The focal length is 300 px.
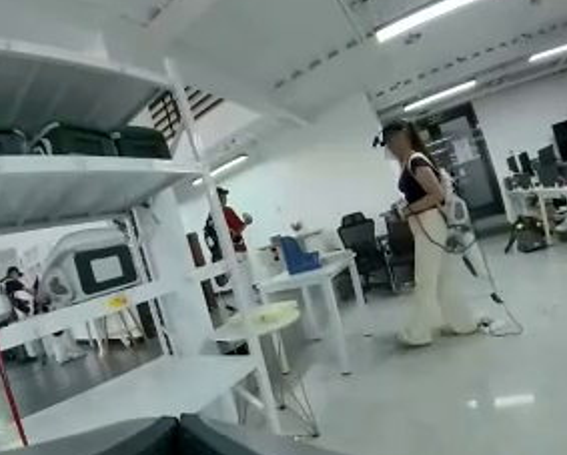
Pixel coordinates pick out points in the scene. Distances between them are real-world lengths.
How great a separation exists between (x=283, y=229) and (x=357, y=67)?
8.621 feet

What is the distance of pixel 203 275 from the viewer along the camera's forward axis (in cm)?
106.8

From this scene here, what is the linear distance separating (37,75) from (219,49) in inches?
91.73

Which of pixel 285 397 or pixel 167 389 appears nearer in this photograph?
pixel 167 389

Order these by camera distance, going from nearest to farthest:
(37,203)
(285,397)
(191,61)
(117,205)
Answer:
(37,203), (117,205), (285,397), (191,61)

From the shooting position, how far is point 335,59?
3.609 meters

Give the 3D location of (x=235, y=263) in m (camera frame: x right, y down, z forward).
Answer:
(-0.195, 0.149, 1.249)

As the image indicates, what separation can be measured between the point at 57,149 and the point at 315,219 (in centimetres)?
435.9

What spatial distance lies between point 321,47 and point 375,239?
2500 mm

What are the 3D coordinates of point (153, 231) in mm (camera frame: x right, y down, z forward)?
(-688, 10, 1519)

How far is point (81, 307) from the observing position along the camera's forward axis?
24.85 inches

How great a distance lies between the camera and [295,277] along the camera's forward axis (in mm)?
2298

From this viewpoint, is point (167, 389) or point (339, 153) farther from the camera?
point (339, 153)

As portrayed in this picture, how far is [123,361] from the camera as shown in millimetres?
2727

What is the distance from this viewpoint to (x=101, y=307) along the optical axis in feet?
2.221

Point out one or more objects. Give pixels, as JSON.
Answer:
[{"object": "stick", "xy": [9, 393]}]

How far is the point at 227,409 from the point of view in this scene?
1510 mm

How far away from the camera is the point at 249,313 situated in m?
1.247
